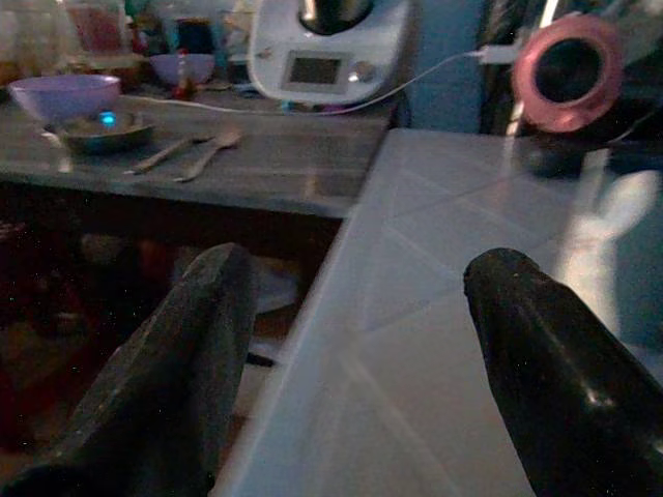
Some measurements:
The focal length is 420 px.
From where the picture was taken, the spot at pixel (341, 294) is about 25.9 cm away.
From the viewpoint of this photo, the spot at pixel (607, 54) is 53.3 cm away.
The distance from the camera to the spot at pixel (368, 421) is 17.3 cm.
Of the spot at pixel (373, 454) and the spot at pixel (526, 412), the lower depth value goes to the spot at pixel (526, 412).
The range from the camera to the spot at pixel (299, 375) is 19.8 cm.
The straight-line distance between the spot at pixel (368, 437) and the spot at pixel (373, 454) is 0.7 cm.
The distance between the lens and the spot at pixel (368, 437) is 16.6 cm.
